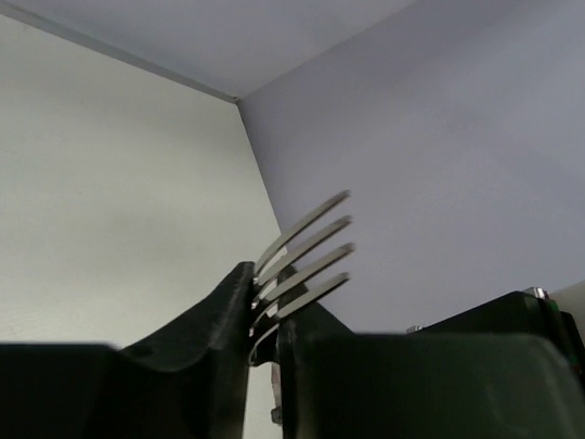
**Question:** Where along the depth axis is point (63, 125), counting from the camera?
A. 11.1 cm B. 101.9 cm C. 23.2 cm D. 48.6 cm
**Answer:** D

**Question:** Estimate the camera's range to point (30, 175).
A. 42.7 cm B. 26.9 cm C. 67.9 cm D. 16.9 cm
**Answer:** A

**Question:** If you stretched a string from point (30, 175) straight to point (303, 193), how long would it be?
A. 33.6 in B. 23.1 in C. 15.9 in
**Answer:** B

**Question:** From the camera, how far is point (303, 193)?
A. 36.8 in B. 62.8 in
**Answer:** A

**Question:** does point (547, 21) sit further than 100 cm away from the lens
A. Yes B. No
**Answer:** B

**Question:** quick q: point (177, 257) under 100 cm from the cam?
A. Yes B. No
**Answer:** A

